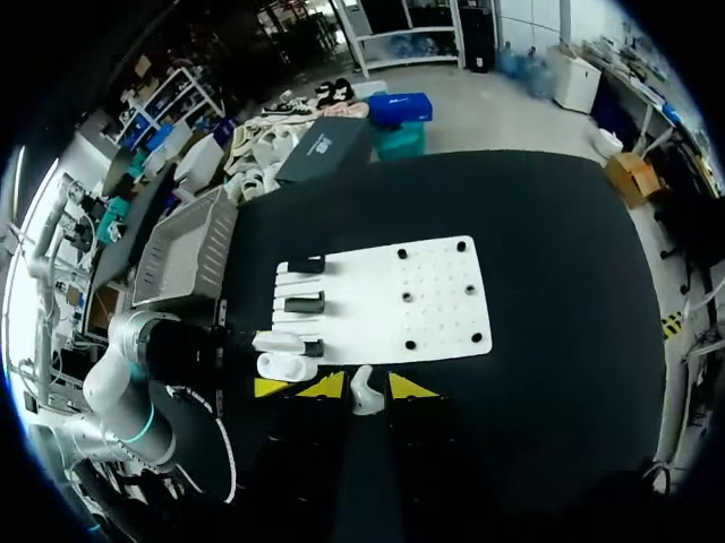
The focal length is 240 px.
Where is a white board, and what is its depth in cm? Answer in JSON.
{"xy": [366, 325], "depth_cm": 30.1}
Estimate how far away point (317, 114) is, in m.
0.850
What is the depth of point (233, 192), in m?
0.783
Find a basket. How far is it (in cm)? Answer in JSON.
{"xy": [182, 265], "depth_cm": 47.9}
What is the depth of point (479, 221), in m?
0.314
